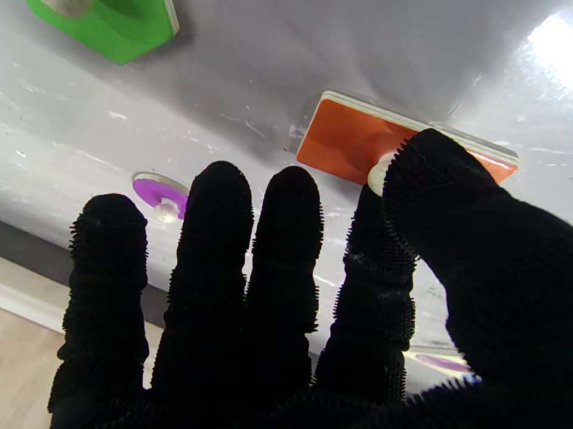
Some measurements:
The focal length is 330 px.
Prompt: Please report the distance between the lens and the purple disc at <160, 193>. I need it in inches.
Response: 6.7 inches

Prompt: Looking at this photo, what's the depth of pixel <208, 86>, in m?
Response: 0.097 metres

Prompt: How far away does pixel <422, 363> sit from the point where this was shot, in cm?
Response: 37.6 centimetres

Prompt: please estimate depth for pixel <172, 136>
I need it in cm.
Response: 12.5 centimetres

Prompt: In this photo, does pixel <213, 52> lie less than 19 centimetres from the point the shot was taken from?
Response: yes

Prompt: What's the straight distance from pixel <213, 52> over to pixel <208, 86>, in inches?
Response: 0.5 inches

